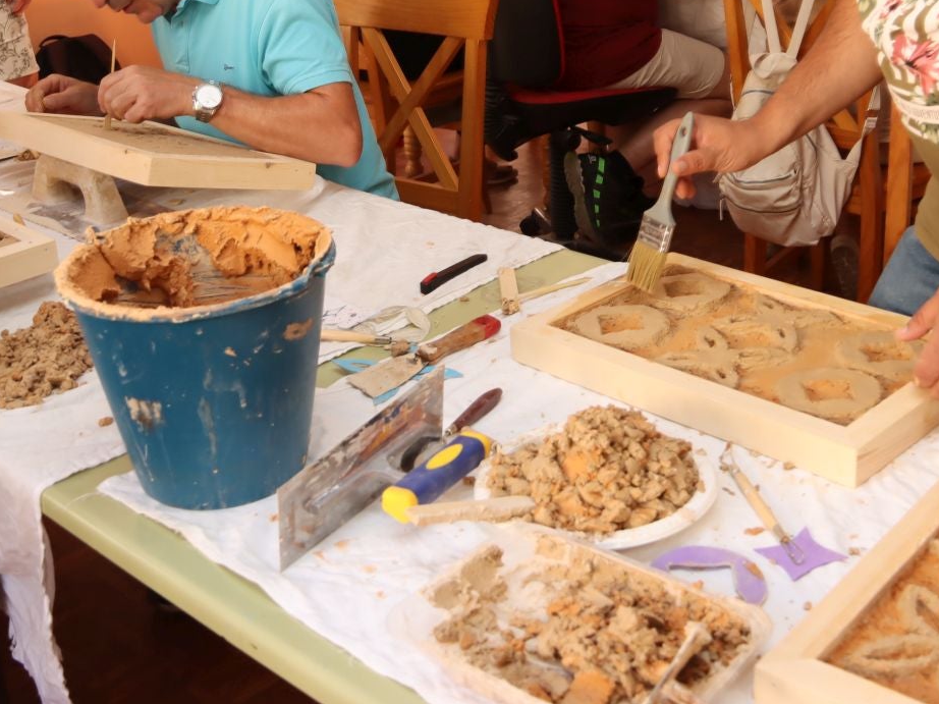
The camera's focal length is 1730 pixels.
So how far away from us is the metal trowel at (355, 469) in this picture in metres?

About 1.37 meters

